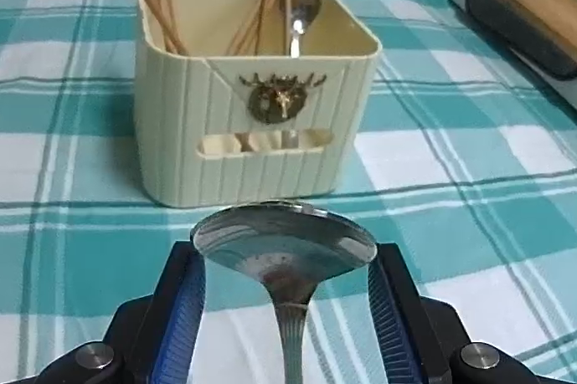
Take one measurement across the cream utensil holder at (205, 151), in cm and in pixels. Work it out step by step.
True size ≈ 15.7 cm
Opposite edges: (135, 94), (368, 94)
Size in pixels = 368 - 135 = 233 px
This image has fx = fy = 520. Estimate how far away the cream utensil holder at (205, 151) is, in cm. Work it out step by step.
Depth = focal length · true size / size in pixels = 520 · 15.7 / 233 = 35.0 cm
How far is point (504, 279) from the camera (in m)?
0.35
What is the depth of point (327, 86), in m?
0.34
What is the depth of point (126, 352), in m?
0.08
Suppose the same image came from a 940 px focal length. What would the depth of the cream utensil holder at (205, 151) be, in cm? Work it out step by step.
Depth = focal length · true size / size in pixels = 940 · 15.7 / 233 = 63.3 cm
